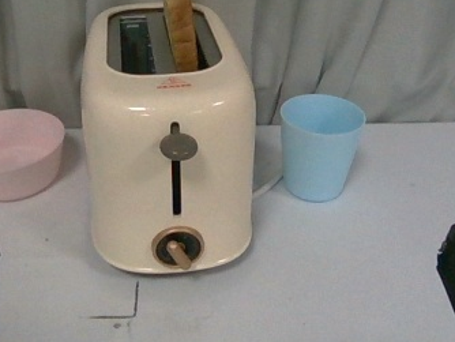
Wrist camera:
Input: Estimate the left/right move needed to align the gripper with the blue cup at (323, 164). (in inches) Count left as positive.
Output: -6
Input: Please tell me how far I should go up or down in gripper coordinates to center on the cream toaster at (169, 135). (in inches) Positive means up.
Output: -4
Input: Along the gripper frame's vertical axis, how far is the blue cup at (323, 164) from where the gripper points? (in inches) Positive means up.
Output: -8
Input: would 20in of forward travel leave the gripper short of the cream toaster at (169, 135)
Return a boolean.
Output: false
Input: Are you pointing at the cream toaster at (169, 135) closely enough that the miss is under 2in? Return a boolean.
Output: false
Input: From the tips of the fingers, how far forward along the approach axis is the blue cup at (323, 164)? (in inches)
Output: 13
